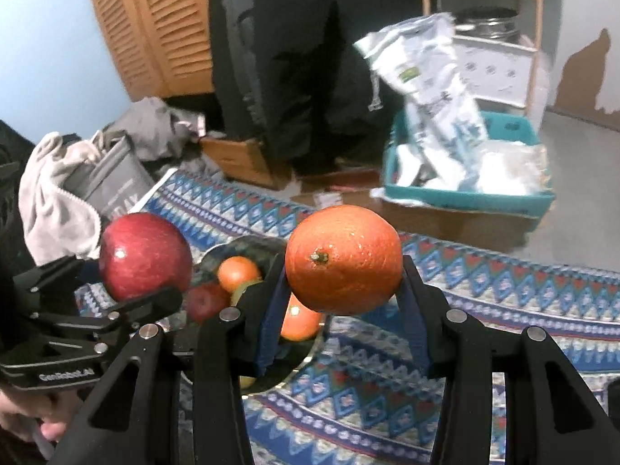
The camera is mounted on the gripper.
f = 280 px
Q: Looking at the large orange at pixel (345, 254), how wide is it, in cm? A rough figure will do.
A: It measures about 4 centimeters.
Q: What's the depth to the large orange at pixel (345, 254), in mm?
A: Its depth is about 91 millimeters.
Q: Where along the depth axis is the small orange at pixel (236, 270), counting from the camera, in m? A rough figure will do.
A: Roughly 0.37 meters from the viewpoint.
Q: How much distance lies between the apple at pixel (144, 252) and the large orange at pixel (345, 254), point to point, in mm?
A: That's roughly 124 millimeters.
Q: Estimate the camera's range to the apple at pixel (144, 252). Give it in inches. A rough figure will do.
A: Estimated at 5 inches.
